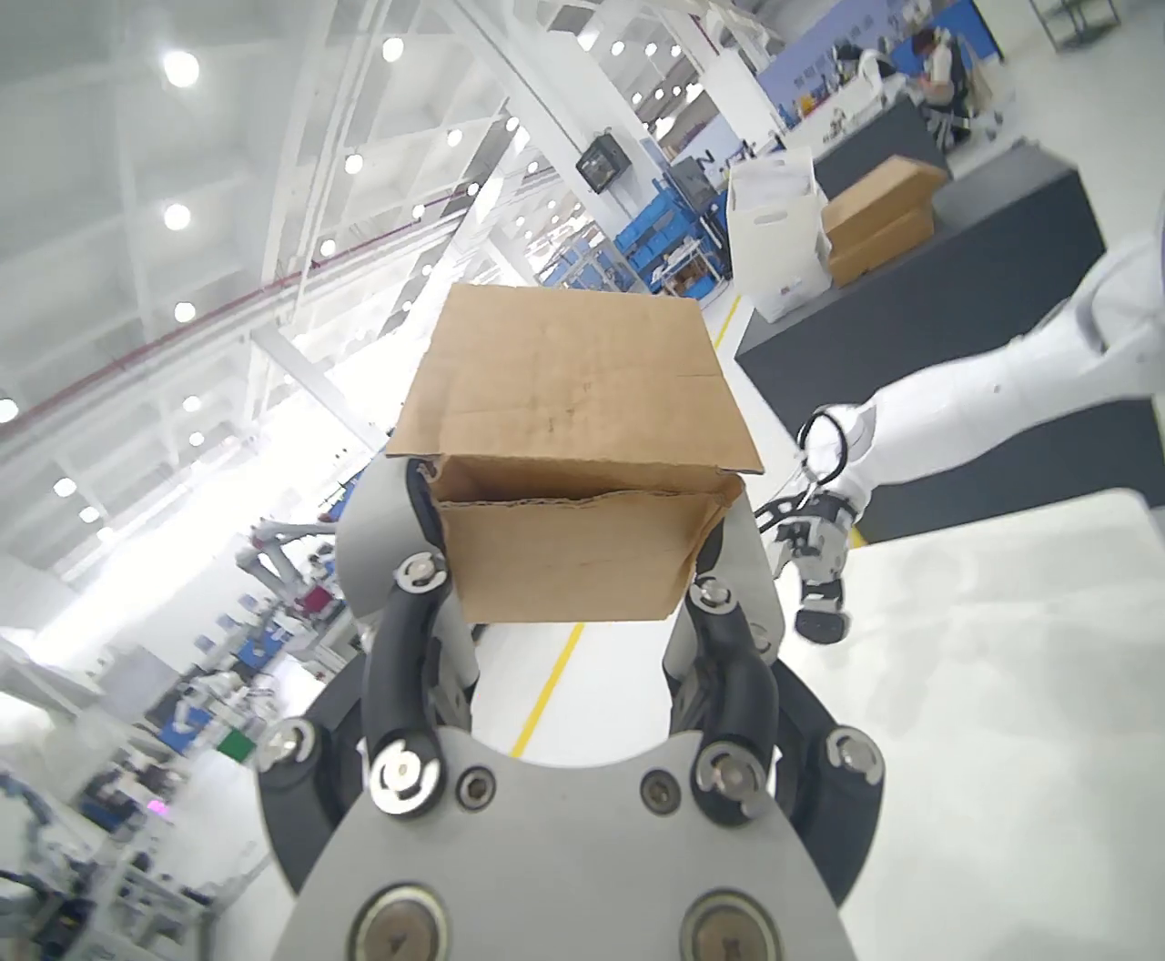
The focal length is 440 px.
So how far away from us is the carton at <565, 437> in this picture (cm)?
About 9.5 cm

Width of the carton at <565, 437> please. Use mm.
About 83 mm

